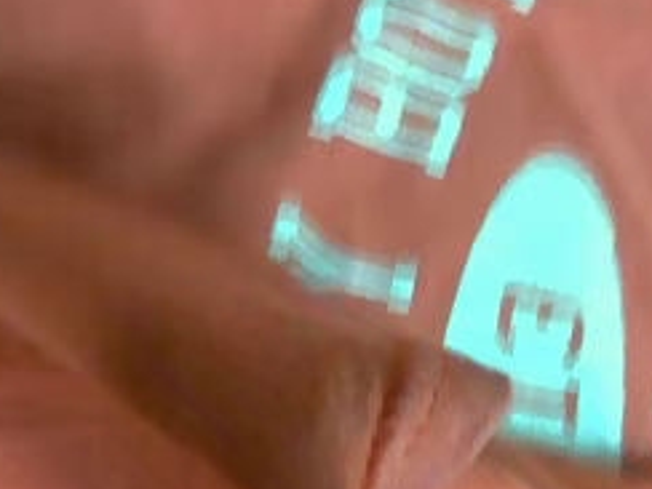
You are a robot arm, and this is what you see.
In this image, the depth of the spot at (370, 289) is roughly 21 centimeters.
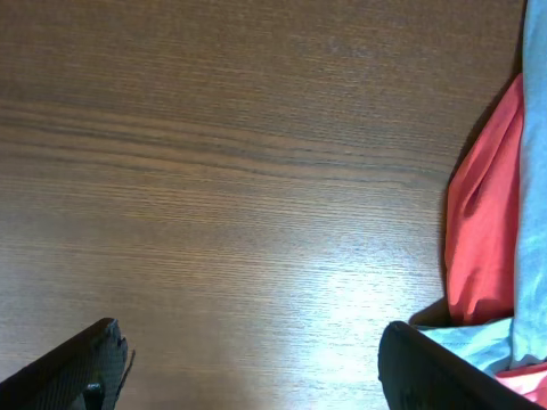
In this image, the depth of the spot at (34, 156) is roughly 24 centimeters.
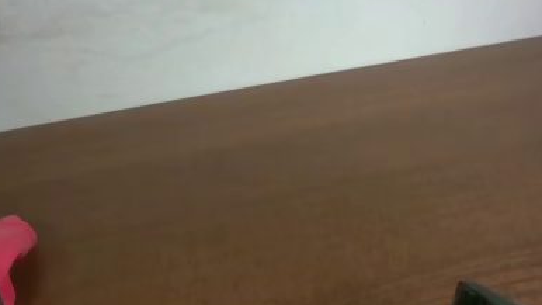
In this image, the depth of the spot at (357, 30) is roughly 64 centimeters.
